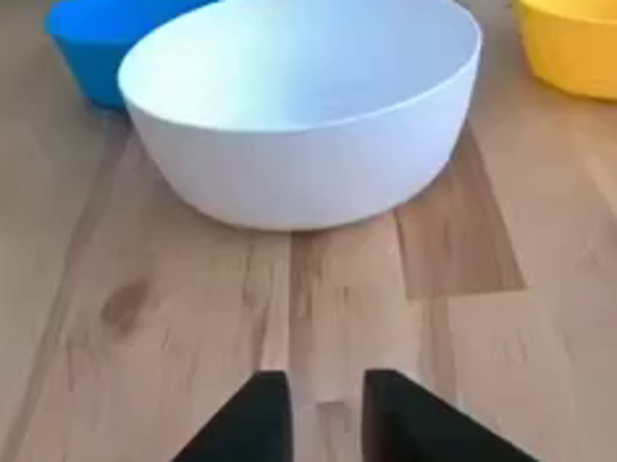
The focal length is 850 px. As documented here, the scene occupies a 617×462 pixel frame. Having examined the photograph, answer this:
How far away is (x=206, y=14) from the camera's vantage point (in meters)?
0.422

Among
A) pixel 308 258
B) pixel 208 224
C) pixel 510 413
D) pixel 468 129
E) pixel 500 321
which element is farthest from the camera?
pixel 468 129

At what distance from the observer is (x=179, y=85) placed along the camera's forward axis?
409 millimetres

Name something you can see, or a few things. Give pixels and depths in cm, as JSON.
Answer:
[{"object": "white bowl", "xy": [303, 95], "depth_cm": 43.7}]

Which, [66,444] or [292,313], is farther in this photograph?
[292,313]

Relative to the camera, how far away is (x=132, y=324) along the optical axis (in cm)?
32.2

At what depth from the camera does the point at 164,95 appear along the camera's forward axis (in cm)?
39.7

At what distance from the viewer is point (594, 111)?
1.386 feet

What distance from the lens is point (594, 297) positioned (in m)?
0.310

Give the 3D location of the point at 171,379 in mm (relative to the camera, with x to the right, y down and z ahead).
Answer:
(-48, 52, 293)

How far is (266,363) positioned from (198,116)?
163 mm

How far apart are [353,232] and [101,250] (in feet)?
0.358

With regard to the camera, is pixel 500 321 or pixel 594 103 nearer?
pixel 500 321

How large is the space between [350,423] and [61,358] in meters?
0.112

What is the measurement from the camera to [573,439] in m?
0.257

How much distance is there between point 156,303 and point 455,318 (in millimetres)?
115

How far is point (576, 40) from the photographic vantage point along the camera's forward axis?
0.410 metres

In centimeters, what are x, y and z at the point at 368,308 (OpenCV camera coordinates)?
(2.2, 2.9, 31.7)
